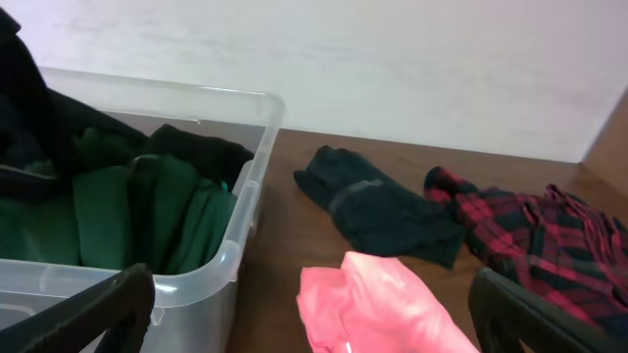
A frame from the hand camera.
> is the container @ (236, 116) down or up from the pink cloth @ (371, 310) in the photo? one word answer
up
> Which side of the container @ (236, 116) are the jaws on in the picture, left or right?
right
> Thinking about the pink cloth @ (371, 310), would the container @ (236, 116) need to go farther away from the camera or closer to the camera to end up in the same spot?
closer
> With respect to the container @ (236, 116), is the pink cloth @ (371, 310) on the right or the left as seen in the photo?
right
